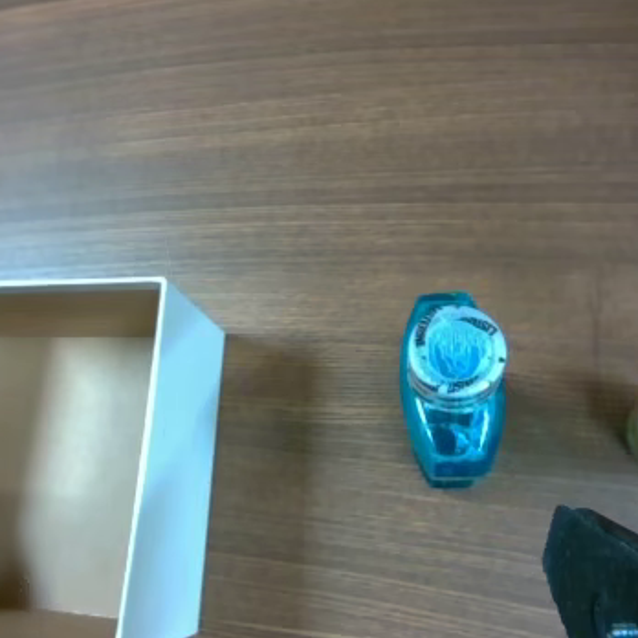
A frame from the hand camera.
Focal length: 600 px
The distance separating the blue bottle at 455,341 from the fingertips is 11.9cm.
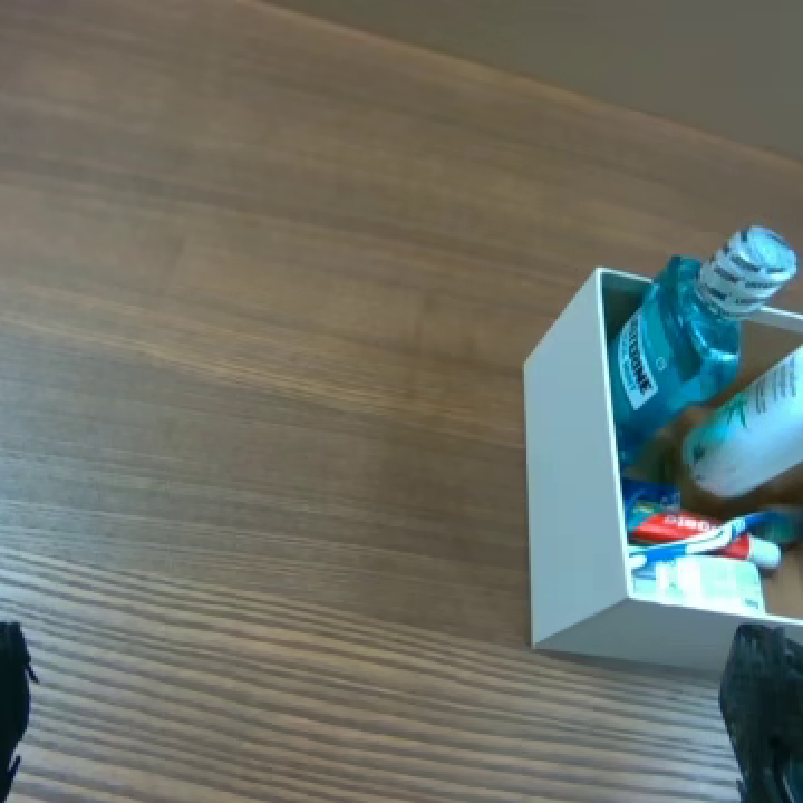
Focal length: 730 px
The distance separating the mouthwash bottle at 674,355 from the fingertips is 30.4cm.
